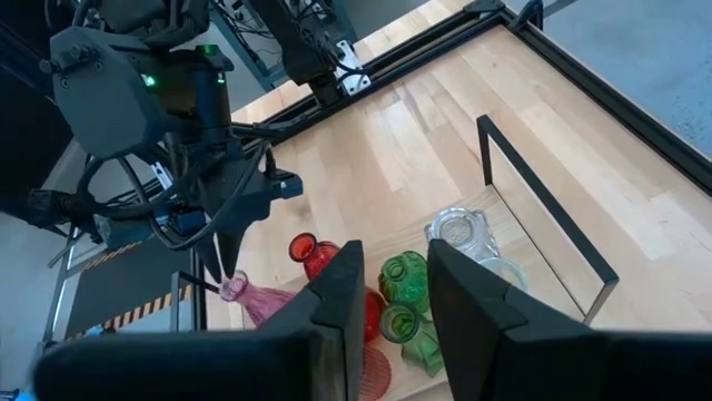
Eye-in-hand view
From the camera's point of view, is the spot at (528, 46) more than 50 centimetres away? Yes.
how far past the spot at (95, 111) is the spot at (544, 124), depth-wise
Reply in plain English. Looks like 32.8 centimetres.
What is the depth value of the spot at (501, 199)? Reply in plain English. Maybe 47.2 centimetres.
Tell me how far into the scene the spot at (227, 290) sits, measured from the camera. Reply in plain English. That's 37.0 centimetres.
